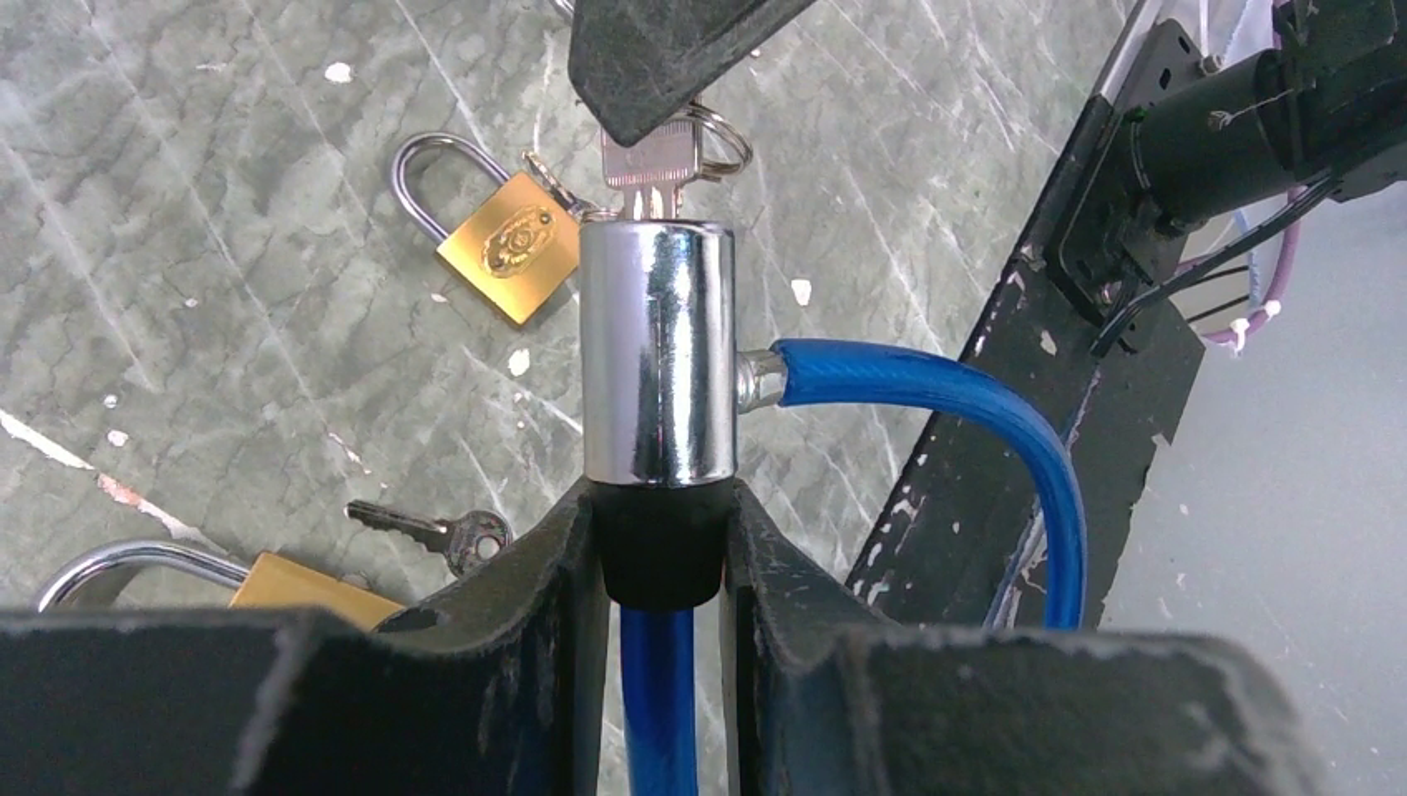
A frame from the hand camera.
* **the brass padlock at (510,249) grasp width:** 5.8 centimeters
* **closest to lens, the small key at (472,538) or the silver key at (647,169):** the silver key
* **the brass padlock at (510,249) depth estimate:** 20.2 centimeters
